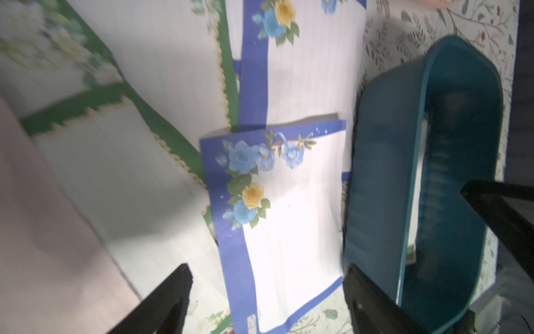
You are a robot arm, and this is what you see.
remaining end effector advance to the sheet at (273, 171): 6 cm
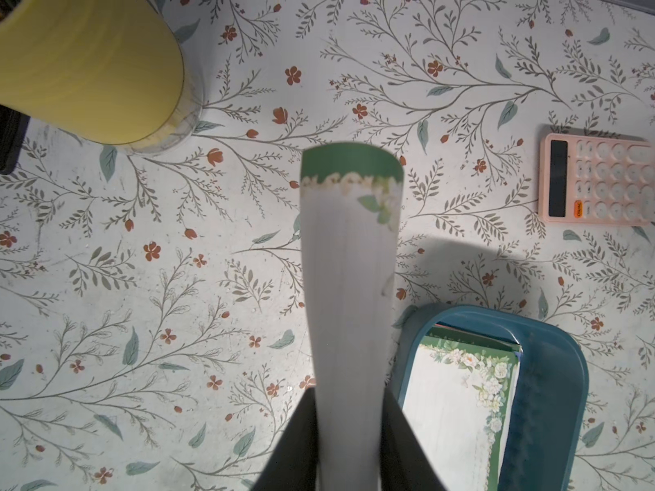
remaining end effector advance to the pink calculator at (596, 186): 22 cm
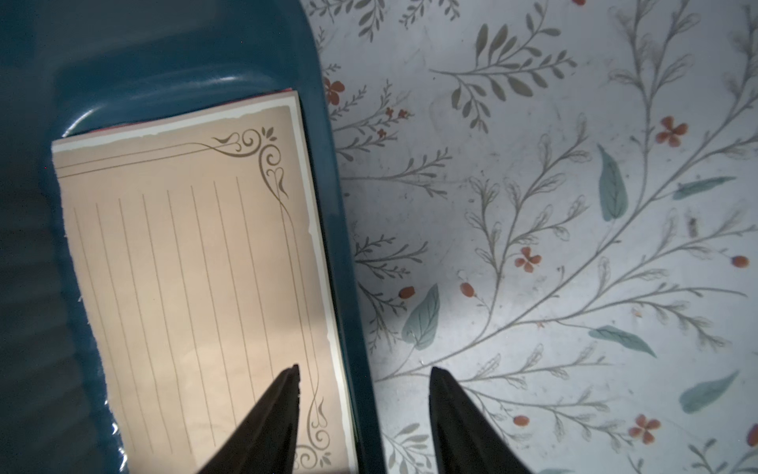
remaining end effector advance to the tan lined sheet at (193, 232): 5 cm
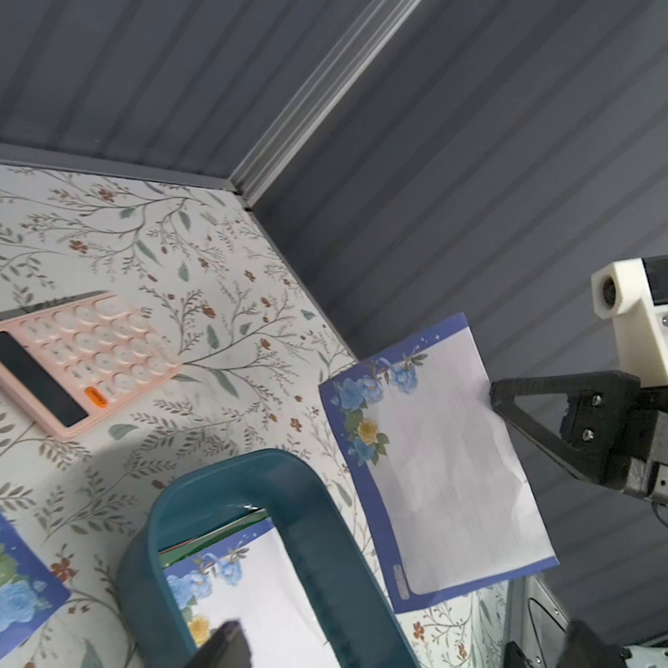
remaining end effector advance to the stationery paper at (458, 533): 16 cm
